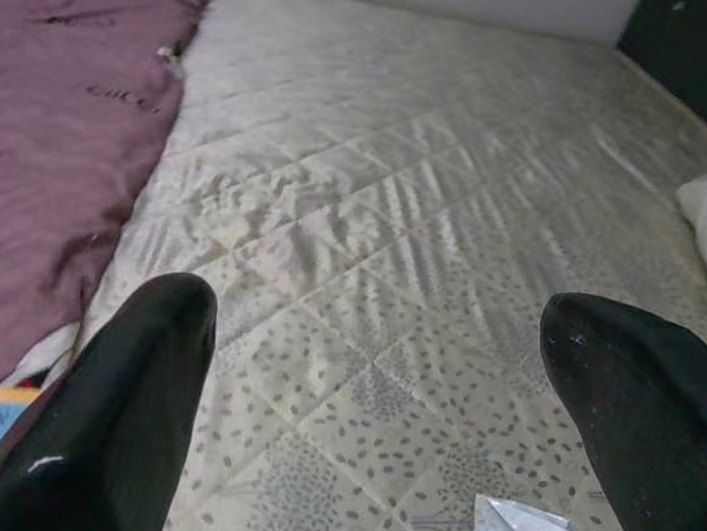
The spot at pixel [449, 325] appears at a camera distance of 53.0 cm.
The spot at pixel [457, 442] appears at a camera distance of 43.1 cm.
The spot at pixel [570, 99] appears at a camera distance of 108.4 cm.
